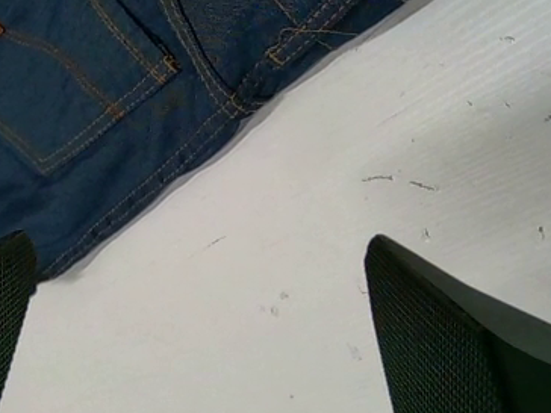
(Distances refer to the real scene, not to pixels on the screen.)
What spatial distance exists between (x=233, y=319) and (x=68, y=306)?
6.22 inches

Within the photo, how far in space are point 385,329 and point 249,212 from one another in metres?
0.213

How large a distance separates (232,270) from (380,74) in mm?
158

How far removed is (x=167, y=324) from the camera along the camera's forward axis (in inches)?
16.67

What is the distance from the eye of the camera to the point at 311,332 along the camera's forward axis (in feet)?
1.204

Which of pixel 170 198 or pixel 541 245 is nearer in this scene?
pixel 541 245

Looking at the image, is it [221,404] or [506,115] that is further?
[221,404]

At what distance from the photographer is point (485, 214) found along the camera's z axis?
0.285 m

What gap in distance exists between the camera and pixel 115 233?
0.403 m

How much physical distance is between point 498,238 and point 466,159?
0.137ft

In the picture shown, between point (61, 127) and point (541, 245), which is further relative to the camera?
point (61, 127)

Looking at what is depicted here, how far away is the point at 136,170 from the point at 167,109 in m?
0.052

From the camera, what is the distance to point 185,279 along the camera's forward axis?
394 millimetres

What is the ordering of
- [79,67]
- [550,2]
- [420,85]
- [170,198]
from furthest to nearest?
[170,198] > [79,67] > [420,85] > [550,2]

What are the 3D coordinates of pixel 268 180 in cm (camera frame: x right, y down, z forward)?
(-0.4, -1.4, 32.8)

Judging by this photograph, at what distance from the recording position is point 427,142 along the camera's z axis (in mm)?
280

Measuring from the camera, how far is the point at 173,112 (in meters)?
0.308

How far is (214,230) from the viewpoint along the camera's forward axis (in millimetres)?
363

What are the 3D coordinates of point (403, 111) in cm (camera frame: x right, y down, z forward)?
(5.9, -4.4, 27.8)

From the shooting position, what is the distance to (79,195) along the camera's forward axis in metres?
0.370

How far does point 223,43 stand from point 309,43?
0.138ft

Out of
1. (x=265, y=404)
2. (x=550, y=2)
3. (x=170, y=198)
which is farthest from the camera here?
(x=265, y=404)

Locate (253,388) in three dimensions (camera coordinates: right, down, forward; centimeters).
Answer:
(-1.6, 12.4, 41.4)
